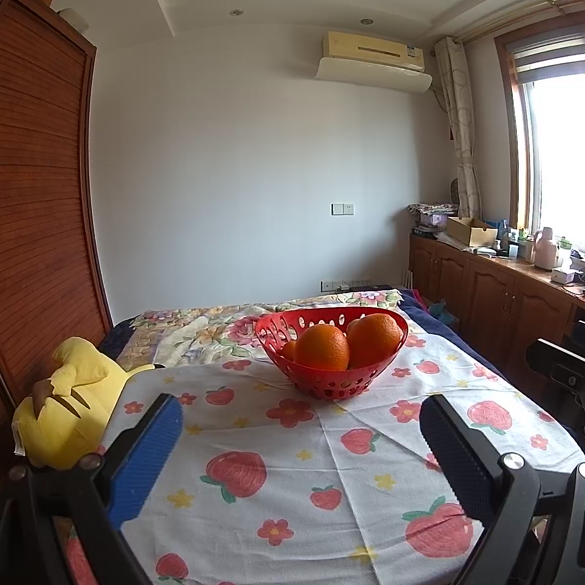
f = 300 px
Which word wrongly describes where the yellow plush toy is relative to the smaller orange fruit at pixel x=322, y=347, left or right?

Right

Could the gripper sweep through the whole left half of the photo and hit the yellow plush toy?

Yes

